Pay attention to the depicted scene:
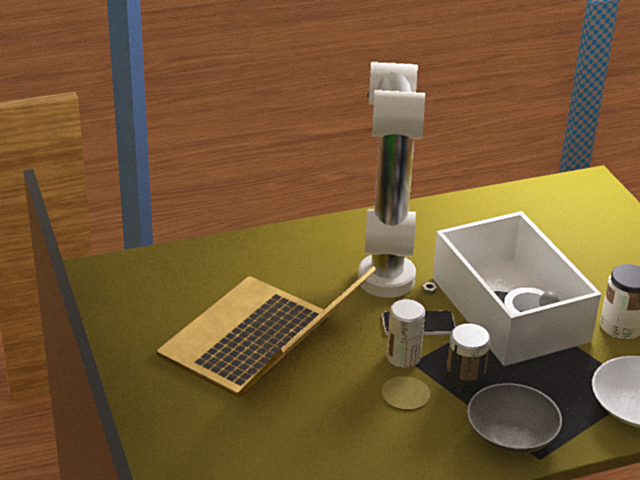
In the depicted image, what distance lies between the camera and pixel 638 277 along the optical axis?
2.549m

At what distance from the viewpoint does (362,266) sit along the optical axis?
8.892 ft

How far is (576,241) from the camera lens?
286.7 centimetres

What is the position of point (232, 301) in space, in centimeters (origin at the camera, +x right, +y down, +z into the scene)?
(-17.7, 12.4, 263.9)

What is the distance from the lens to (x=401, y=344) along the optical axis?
246.9 cm

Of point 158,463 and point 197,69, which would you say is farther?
point 197,69

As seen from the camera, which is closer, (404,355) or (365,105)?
(404,355)

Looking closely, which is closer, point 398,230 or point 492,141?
point 398,230

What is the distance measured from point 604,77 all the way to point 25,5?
2.705 m

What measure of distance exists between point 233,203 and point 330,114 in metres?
0.727

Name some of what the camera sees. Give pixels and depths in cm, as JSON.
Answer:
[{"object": "laptop", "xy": [246, 334], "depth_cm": 255.5}, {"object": "bowl", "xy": [514, 418], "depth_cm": 239.7}]

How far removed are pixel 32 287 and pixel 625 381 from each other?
1737mm

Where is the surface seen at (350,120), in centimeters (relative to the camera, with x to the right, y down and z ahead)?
(11.9, -46.7, 510.3)

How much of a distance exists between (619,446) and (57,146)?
5.477 ft

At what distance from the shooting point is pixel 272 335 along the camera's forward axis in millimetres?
2555

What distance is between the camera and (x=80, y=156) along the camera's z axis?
337.0 centimetres

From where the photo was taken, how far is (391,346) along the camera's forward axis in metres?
2.488

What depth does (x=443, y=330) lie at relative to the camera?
2.591m
